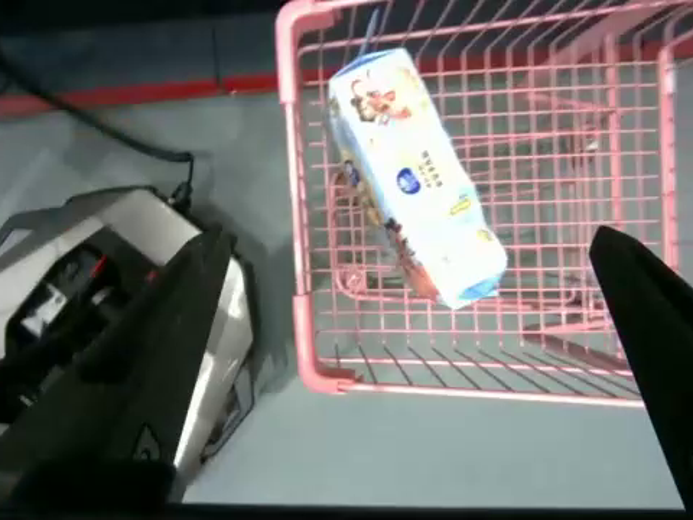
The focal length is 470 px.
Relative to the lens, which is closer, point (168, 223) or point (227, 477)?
point (168, 223)

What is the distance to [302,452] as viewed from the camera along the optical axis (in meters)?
1.15

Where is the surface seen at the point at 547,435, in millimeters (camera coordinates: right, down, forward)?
(486, 426, 1113)

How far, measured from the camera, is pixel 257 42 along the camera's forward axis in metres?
1.00

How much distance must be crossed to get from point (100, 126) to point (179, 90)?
0.20 meters

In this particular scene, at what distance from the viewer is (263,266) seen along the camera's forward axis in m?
1.11

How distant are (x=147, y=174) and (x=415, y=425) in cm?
85.4

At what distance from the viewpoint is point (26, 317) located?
0.95 meters

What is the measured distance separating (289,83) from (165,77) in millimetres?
764

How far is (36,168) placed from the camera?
1.10 meters

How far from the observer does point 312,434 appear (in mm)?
1144

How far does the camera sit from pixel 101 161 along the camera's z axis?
1086mm

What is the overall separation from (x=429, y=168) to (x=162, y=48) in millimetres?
852

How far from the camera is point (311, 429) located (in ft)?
3.75

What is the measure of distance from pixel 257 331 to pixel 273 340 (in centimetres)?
11.7

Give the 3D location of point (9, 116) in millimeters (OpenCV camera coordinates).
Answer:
(-751, -321, 1081)

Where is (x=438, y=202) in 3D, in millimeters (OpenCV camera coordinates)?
(80, -50, 410)

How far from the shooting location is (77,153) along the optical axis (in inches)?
42.79

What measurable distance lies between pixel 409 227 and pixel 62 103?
95.4 cm
